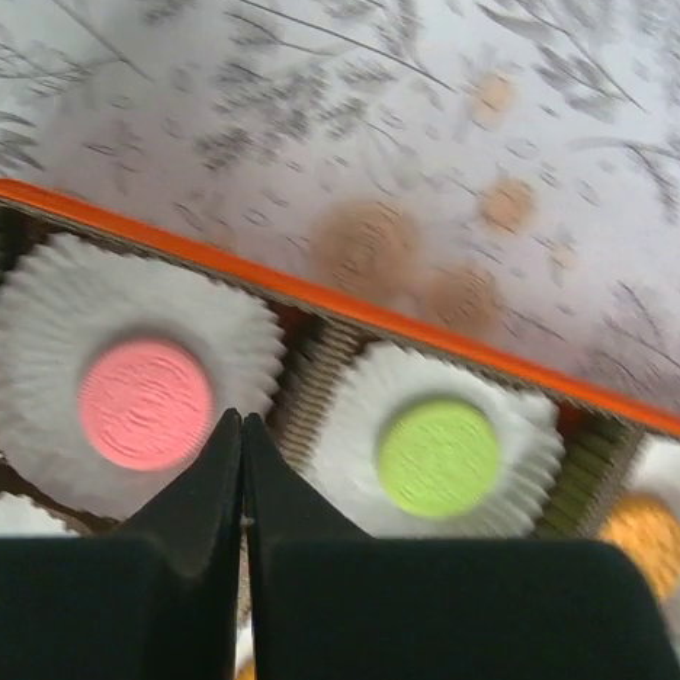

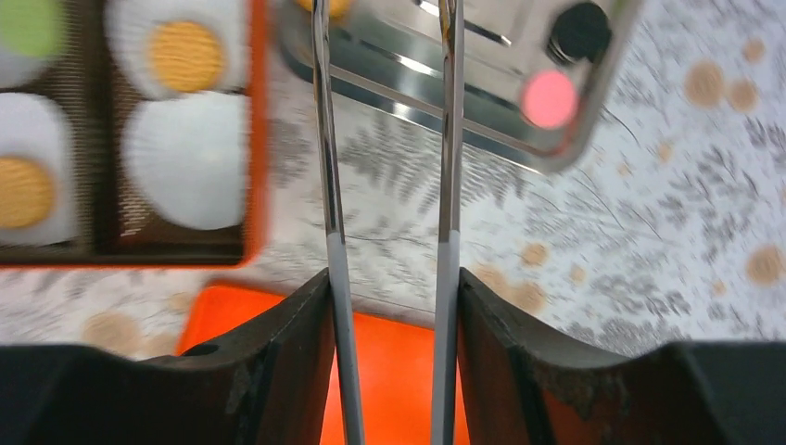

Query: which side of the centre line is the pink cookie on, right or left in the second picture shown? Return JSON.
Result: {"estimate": "right"}
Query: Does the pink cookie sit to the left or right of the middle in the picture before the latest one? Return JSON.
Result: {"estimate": "left"}
